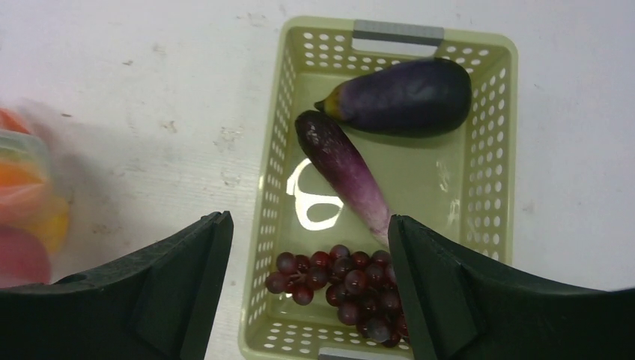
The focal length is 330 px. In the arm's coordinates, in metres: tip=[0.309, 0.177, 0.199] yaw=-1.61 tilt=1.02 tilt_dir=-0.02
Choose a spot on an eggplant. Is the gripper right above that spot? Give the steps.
Eggplant: at (332, 153)
Where the gripper would land: (317, 223)
Error right in the image ≈ 0.014 m
Error up in the image ≈ 0.066 m
Image right, in the arm's axes = (cos(yaw), sin(yaw)) = (cos(-1.61), sin(-1.61)) = (-0.039, -0.999)
Image up, in the arm's axes = (-sin(yaw), cos(yaw)) = (0.999, -0.039)
Move = error right · image right + error up · image up = 0.014 · (-0.039, -0.999) + 0.066 · (0.999, -0.039) = (0.065, -0.017) m
New position = tip + move = (0.309, 0.177) + (0.065, -0.017) = (0.374, 0.160) m
Distance to move = √(0.065² + (-0.017)²) = 0.067 m
Lined up (within 0.02 m)? 0.067 ≥ 0.02, so no
